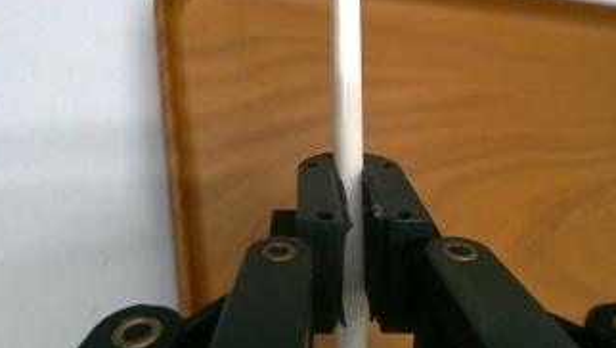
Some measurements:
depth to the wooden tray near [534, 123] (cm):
19.3
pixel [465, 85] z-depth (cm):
18.9
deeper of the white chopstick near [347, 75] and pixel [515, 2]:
pixel [515, 2]
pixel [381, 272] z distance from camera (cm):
8.0
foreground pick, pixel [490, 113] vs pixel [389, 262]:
pixel [389, 262]
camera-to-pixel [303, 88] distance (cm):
15.8
